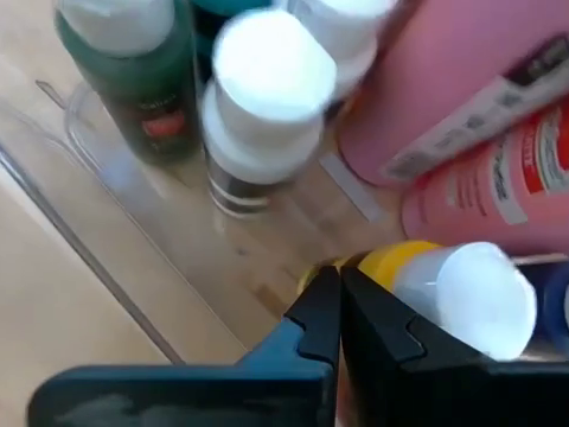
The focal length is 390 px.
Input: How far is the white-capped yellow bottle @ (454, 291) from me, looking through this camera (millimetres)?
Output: The camera is 86 mm from the white-capped yellow bottle @ (454, 291).
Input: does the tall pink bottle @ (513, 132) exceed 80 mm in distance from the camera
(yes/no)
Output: yes
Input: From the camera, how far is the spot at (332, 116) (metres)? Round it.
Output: The camera is 0.14 m from the spot at (332, 116).
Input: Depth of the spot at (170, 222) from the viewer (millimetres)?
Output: Approximately 173 mm.
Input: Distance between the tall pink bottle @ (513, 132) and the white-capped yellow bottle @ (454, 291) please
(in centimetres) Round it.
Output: roughly 6 cm
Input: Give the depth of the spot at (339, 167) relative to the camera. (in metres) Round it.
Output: Estimated at 0.19 m.
